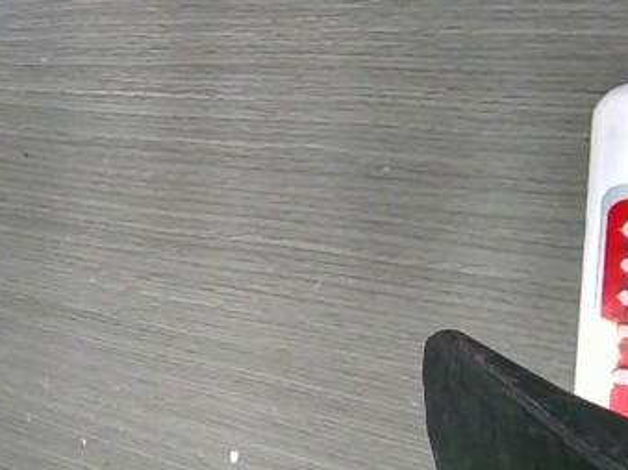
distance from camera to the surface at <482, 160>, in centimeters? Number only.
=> 26.3
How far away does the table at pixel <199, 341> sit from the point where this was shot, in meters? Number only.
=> 0.321
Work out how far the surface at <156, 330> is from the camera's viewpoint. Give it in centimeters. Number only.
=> 32.9
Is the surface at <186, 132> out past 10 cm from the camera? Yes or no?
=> yes
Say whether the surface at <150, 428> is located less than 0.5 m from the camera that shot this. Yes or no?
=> yes
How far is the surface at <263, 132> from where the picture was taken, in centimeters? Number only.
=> 29.4
